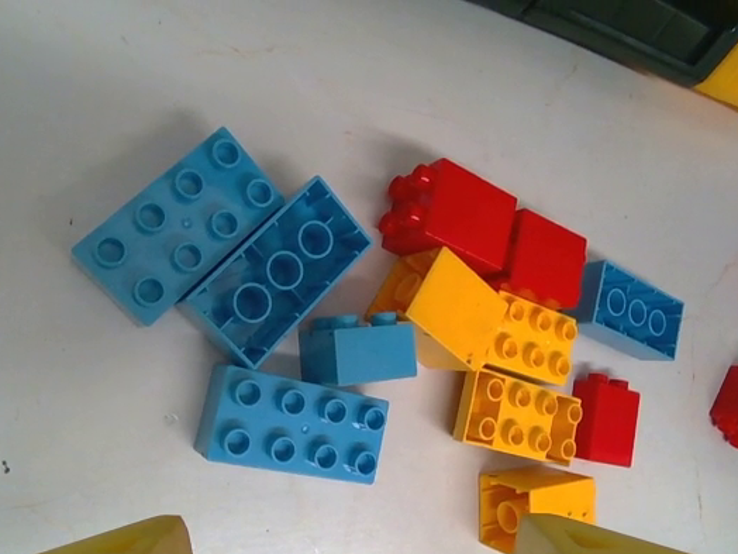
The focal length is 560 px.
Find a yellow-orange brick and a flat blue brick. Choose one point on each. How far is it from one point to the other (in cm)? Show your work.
Yellow-orange brick: pixel (534, 501), depth ≈ 22.4 cm
Flat blue brick: pixel (295, 423), depth ≈ 19.0 cm
Difference across the image ≈ 10.1 cm
Depth difference = 22.4 − 19.0 = 3.4 cm
Distance = √(difference across the image² + depth difference²) = √(10.1² + 3.4²) = 10.7 cm
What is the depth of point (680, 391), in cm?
31.9
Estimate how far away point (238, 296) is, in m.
0.185
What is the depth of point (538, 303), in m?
0.241
